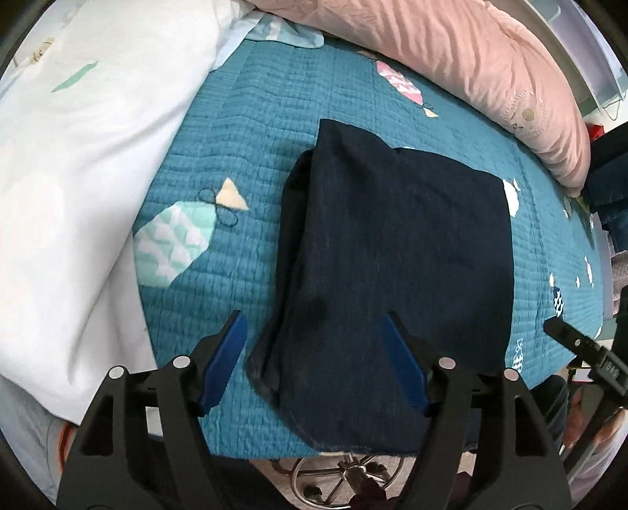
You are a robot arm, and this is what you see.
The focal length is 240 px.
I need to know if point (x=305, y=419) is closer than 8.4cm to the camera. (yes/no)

no

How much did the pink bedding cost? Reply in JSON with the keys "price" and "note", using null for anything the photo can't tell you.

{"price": null, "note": "The photo does not show what the pink bedding cost."}

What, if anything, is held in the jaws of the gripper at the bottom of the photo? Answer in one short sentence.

The gripper's jaws are open and nothing is held between them.

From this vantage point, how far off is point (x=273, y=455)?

Maybe 16.5cm.

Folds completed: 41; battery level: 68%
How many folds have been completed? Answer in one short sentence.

41 folds have been completed.

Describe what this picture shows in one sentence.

A black gripper with blue pads reaches over a folded dark cloth lying on a blue patterned quilt, with white and pink bedding around it.

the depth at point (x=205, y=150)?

The depth is 21.0cm.

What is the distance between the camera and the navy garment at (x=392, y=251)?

Roughly 20.1cm from the viewpoint.

